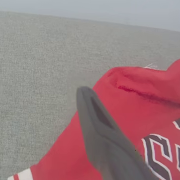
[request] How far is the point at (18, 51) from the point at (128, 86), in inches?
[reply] Approximately 5.9 inches
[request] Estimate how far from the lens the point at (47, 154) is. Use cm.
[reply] Approximately 20.3 centimetres
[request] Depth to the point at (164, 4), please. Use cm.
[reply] Approximately 68.3 centimetres
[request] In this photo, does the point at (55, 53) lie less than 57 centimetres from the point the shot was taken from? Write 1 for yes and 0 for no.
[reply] 1
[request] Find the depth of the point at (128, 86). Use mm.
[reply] Approximately 297 millimetres
